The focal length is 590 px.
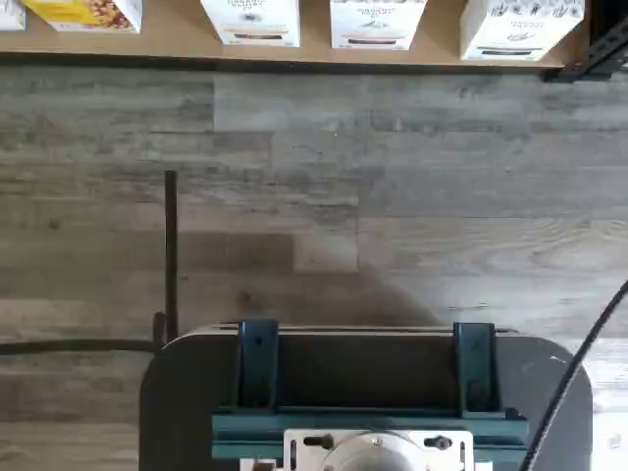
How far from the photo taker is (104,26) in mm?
905

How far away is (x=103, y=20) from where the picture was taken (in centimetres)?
87.8

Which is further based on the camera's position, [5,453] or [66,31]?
[5,453]

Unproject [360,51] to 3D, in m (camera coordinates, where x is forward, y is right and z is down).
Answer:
(0.923, 0.059, -0.303)

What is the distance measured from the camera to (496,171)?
38.91 inches

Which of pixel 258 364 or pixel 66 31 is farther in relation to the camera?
pixel 66 31

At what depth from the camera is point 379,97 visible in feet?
3.265

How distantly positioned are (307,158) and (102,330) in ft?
1.483

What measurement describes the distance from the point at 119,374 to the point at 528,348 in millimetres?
680

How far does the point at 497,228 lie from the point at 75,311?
724 mm

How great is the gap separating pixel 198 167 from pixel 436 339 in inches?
21.18

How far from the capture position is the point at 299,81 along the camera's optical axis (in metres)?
0.998

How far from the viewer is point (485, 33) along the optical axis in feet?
2.618

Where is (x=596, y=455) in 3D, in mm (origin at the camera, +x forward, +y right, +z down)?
(984, 452, 346)

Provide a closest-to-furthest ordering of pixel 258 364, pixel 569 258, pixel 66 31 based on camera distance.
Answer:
pixel 258 364 < pixel 66 31 < pixel 569 258

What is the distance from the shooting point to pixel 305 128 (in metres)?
0.997

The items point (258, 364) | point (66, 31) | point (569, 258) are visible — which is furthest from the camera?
point (569, 258)

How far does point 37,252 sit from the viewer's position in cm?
100.7

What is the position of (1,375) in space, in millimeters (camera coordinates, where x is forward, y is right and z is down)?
(1010, -544, 218)

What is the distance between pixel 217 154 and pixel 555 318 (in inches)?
24.71

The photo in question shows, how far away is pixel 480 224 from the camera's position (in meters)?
0.988

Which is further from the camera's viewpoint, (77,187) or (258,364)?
(77,187)

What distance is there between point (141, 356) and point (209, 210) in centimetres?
27.2
